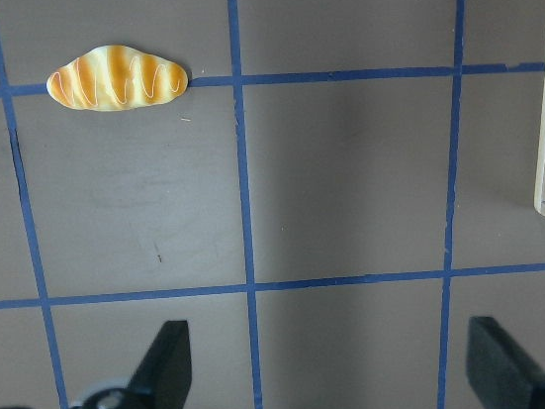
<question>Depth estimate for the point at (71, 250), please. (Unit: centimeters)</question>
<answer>53.4 cm</answer>
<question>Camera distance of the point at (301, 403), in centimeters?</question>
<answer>59.0 cm</answer>
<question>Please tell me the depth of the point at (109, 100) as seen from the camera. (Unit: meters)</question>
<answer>0.466 m</answer>
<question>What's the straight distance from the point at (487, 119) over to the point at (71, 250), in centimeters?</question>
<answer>49.0 cm</answer>
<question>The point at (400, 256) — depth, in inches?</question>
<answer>21.4 in</answer>
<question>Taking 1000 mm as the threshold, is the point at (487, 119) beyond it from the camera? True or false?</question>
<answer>False</answer>
